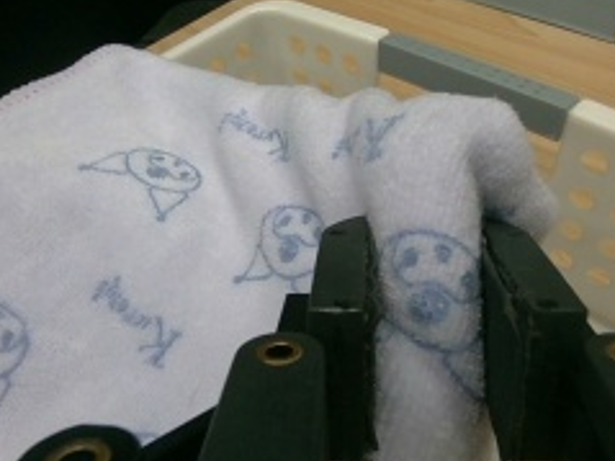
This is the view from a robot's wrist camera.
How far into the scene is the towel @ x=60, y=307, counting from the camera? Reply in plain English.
I'd say 11.8 cm.

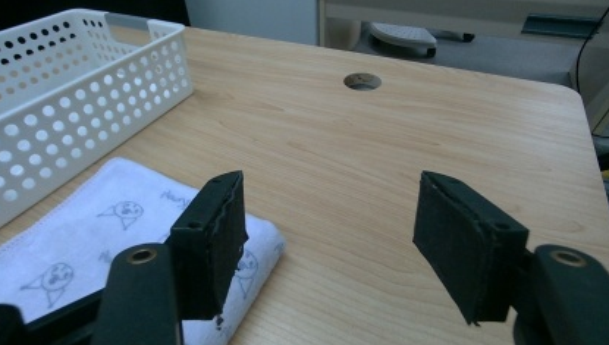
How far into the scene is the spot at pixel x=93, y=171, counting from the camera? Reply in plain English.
I'd say 31.1 cm.

